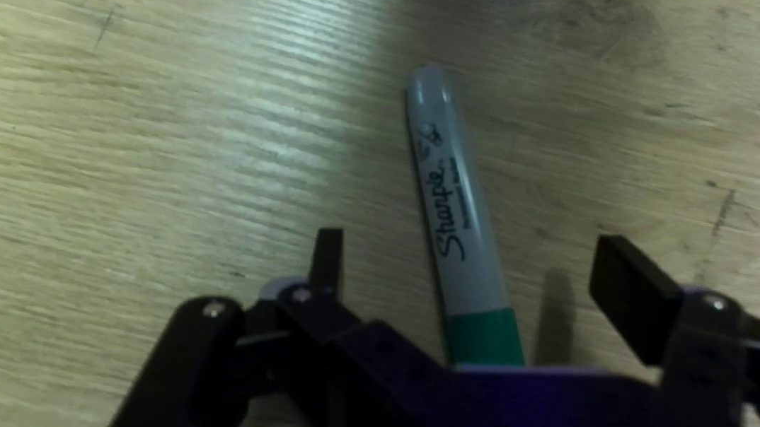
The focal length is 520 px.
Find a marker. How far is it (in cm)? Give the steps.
Pixel: (482, 326)
Edge pixels: (427, 224), (487, 213)
Size in pixels = √((487 - 427)² + (224 - 213)²) = 61 px
Real size ≈ 2.0 cm
Distance from the camera = focal length · real size / size in pixels = 520 · 2.0 / 61 = 17.0 cm
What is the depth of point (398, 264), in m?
0.178
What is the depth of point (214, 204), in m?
0.175
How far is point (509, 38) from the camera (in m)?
0.205
